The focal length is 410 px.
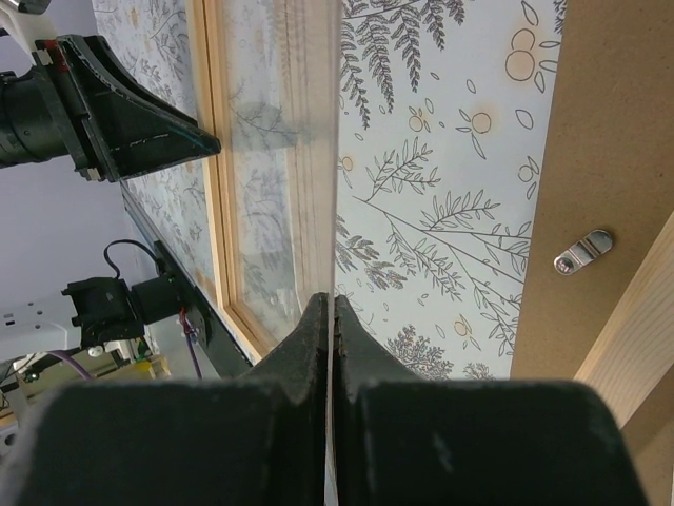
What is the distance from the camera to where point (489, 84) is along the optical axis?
0.153 m

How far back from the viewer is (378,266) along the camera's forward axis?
23.8 centimetres

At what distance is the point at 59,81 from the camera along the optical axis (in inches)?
10.70

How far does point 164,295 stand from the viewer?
0.593m

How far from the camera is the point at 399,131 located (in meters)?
0.195

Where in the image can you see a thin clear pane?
(274, 158)

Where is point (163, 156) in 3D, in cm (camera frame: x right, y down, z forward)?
(-13.3, -7.6, 31.9)

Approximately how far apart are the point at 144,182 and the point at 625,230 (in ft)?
2.116

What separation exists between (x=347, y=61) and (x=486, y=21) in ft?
0.262

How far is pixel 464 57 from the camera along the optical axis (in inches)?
6.19

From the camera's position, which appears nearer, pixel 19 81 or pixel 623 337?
pixel 623 337

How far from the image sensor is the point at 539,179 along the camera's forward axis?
14.9 cm

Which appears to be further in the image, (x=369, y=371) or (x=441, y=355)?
(x=441, y=355)

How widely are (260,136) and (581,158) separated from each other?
0.735 ft

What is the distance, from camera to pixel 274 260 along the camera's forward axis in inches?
13.63

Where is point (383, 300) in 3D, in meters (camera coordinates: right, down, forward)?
(0.029, 0.027, 0.244)

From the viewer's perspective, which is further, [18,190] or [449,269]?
[18,190]

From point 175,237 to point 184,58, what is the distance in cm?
28.1
